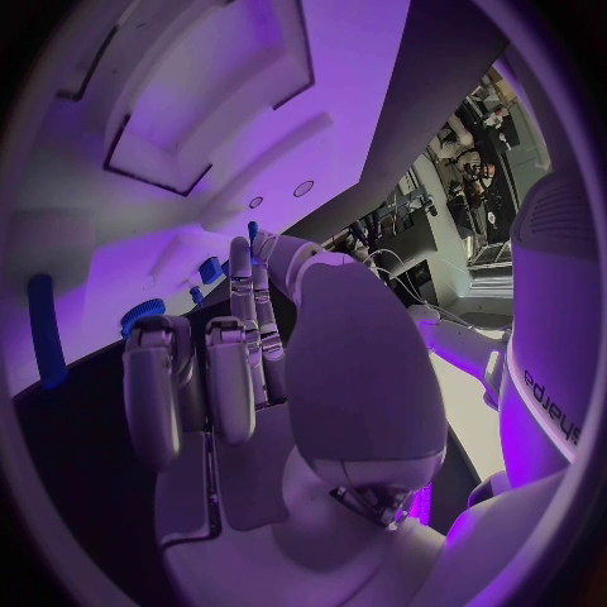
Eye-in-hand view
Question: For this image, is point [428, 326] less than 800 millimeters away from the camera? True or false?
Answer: true

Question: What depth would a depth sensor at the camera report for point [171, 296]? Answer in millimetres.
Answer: 197

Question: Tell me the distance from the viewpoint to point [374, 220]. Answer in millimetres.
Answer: 648

